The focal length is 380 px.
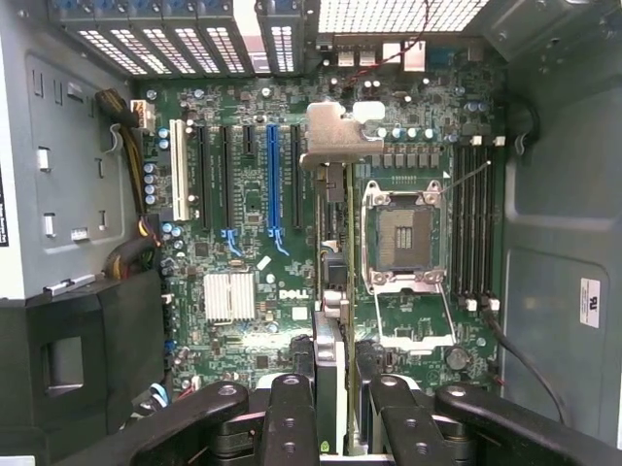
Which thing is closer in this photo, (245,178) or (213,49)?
(213,49)

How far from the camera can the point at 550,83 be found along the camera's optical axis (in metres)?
0.28

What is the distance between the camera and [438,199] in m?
0.34

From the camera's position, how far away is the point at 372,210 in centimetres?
34.1

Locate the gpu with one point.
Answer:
(335, 291)

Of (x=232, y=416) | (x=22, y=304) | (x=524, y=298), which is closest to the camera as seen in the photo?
(x=232, y=416)

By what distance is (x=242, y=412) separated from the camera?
0.316 feet

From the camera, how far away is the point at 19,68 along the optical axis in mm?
202

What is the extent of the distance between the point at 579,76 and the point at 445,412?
256 mm

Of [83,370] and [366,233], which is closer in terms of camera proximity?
[83,370]

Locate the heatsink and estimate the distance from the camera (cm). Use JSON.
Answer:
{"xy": [229, 295], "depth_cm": 33.9}

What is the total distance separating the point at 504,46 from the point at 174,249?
1.014 feet

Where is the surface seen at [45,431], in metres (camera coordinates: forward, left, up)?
(0.209, 0.146, -0.107)

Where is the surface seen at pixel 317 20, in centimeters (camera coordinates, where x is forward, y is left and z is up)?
(27.3, -0.5, 15.6)

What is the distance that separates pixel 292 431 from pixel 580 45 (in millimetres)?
288

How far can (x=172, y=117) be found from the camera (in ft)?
1.09

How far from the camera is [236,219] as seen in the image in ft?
1.12

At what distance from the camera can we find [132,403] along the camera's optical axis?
25.4cm

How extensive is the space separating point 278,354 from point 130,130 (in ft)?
0.76
